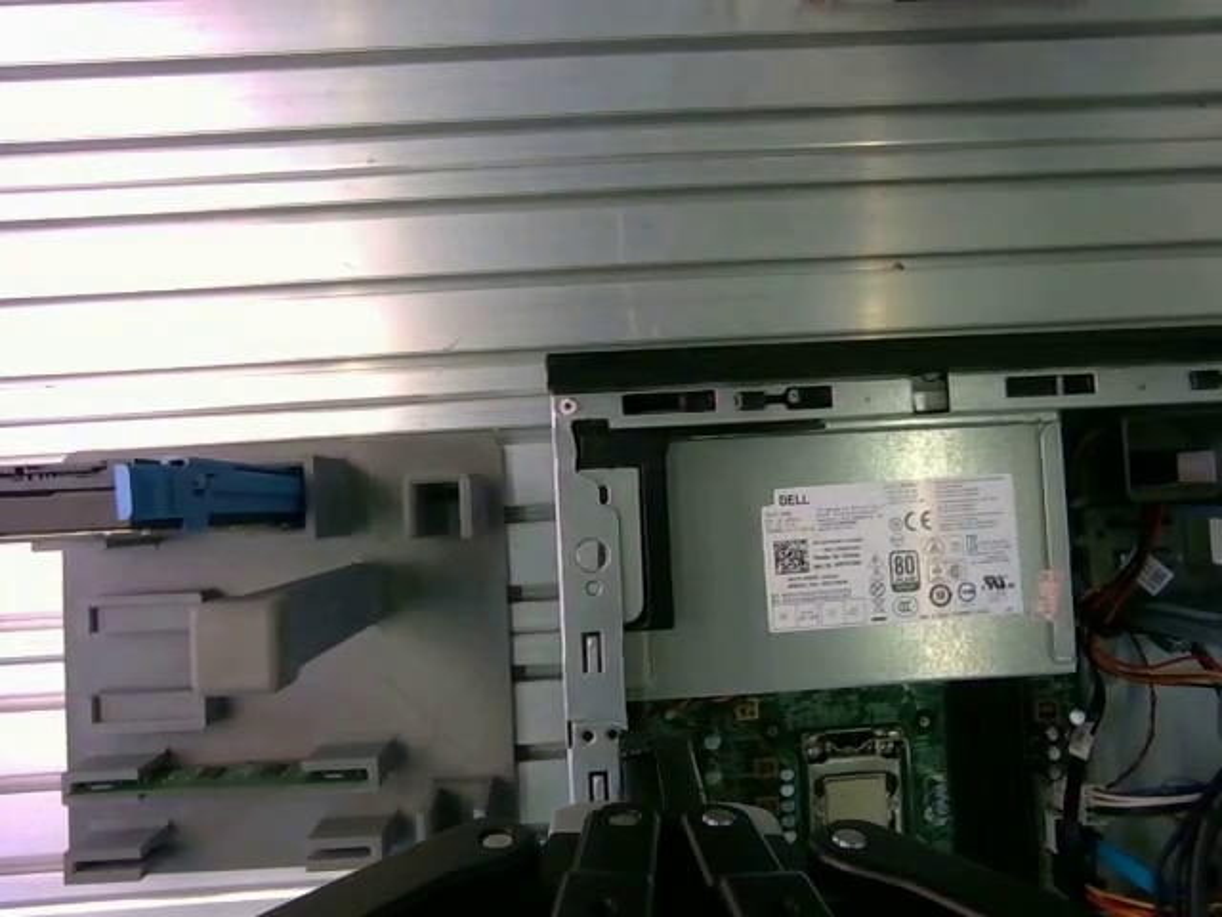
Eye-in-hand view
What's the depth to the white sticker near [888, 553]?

22.5 centimetres.

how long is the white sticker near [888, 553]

7.6 centimetres.

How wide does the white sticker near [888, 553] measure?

4.2 centimetres.

